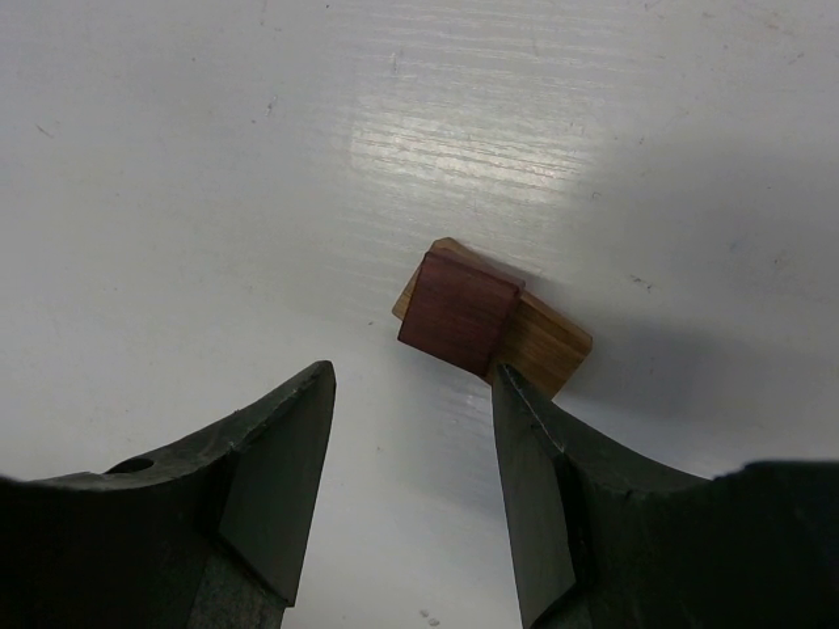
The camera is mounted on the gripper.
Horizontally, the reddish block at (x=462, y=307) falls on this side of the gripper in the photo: right
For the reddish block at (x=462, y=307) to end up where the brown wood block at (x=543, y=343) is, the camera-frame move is 2.6 centimeters to the right, 1.1 centimeters down and 1.0 centimeters forward.
